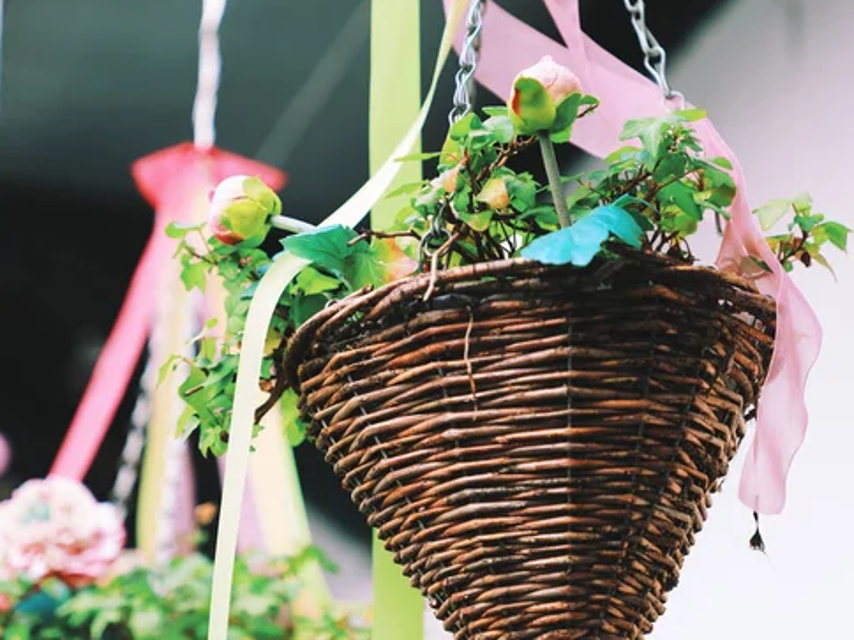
What is the direct line distance between the metal chain near (x=133, y=445) and the pink ribbon near (x=143, y=291) in mm? Digits only.
144
Please determine whether the metal chain near (x=133, y=445) is closer to the camera than point (x=415, y=290). Reply YES or NO.
NO
The green plant near (x=480, y=230) is less than 2000 mm from camera, true? Reply YES or NO.
YES
